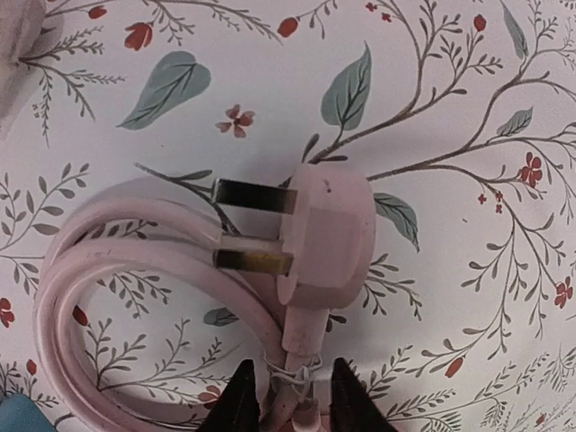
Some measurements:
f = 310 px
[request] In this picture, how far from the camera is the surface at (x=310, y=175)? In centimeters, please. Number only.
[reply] 7.2
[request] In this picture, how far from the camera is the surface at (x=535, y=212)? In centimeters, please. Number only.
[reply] 10.8
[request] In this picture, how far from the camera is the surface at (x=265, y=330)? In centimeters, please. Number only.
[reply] 9.1
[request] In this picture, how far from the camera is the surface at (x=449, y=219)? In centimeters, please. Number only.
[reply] 10.3
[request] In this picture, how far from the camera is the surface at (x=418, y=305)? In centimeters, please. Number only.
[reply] 10.6
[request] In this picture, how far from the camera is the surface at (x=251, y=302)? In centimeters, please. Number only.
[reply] 9.1
